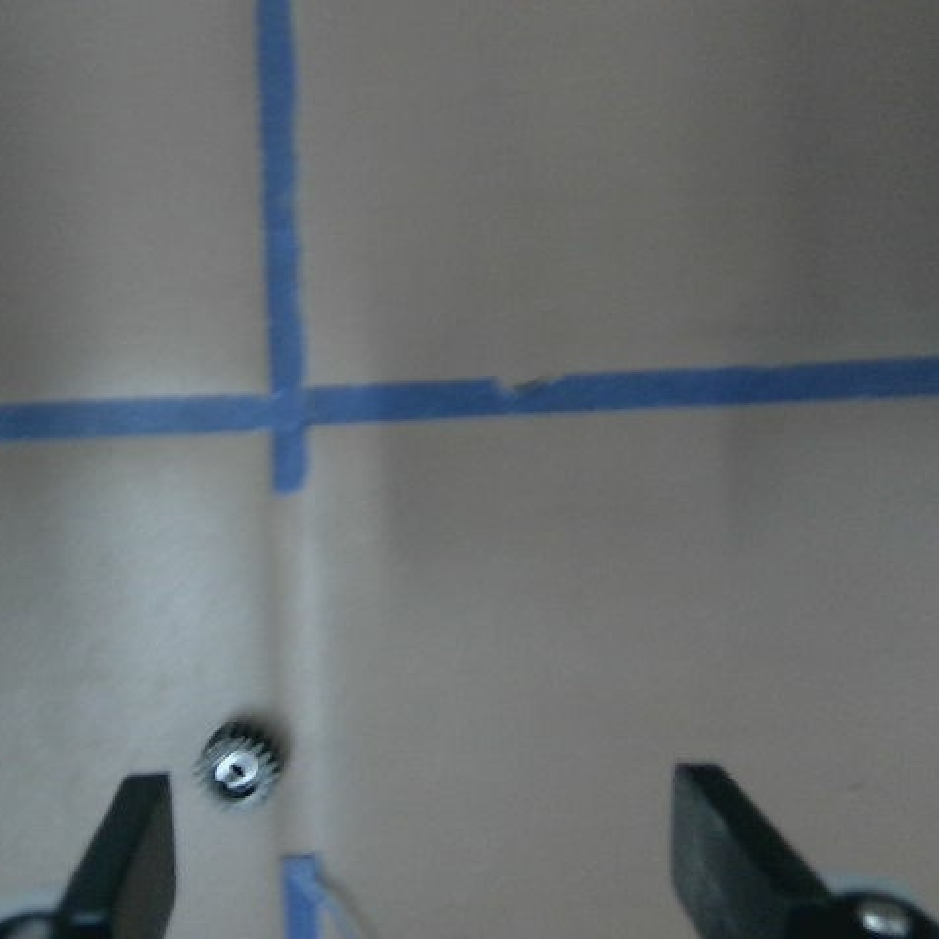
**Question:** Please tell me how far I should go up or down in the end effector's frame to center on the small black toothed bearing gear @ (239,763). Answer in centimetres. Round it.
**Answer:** down by 3

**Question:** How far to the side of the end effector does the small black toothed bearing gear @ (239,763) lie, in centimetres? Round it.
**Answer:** left by 4

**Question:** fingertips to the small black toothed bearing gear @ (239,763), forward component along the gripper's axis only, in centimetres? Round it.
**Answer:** 9

